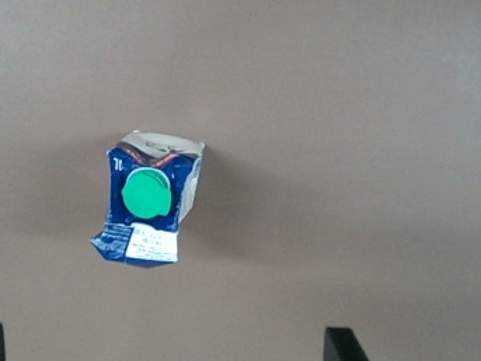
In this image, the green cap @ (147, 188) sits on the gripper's left.
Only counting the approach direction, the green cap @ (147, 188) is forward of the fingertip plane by 8 inches.
